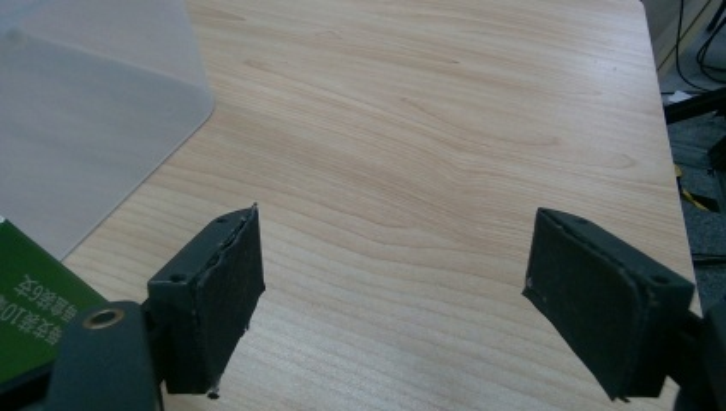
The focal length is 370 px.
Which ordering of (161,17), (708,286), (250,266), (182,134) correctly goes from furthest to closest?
(708,286) → (182,134) → (161,17) → (250,266)

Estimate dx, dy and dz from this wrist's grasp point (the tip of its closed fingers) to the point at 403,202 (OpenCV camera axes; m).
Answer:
(0.012, -0.008, 0.077)

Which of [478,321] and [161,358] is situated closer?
[161,358]

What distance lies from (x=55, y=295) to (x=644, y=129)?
29.1 cm

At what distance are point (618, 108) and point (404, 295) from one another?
197 millimetres

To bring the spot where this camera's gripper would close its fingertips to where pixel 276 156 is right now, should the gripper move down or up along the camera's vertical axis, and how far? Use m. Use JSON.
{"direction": "up", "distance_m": 0.034}

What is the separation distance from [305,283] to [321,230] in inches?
1.11

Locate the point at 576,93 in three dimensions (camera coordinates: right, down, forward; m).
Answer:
(0.144, -0.075, 0.249)

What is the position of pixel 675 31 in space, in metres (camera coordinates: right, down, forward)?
(0.943, -0.523, 1.115)

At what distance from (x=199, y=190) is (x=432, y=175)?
4.83 inches

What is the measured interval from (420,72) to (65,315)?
0.780ft

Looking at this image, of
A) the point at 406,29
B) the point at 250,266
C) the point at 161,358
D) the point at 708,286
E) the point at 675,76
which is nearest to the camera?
the point at 161,358

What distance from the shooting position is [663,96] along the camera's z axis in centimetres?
119.8

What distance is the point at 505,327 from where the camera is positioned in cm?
15.1

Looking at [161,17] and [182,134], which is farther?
[182,134]

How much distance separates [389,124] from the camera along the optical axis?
0.23 metres

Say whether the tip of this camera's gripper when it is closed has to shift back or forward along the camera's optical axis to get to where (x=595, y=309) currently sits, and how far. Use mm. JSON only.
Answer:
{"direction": "back", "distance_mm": 39}

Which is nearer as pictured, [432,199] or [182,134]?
[432,199]

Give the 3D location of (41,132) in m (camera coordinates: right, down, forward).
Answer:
(-0.126, -0.028, 0.145)

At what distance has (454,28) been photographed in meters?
0.30

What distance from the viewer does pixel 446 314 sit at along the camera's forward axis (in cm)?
15.4

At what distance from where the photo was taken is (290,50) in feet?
0.91

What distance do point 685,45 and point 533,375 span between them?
144.4cm

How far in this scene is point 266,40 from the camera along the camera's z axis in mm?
285

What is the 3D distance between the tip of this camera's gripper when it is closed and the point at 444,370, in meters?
0.07

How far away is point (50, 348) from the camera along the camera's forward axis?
3.23 inches

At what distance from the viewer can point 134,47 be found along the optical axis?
0.17 metres
